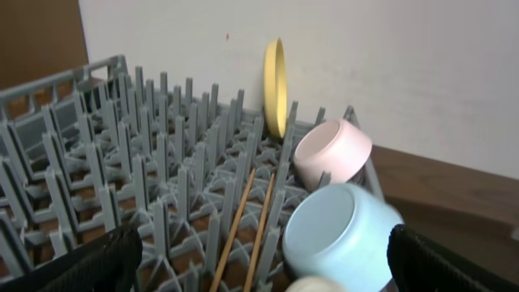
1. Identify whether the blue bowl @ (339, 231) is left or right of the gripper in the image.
Right
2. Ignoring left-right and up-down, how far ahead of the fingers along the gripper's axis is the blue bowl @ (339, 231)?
9.7cm
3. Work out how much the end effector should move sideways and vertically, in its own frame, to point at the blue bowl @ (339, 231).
6.6cm to the right, 9.0cm down
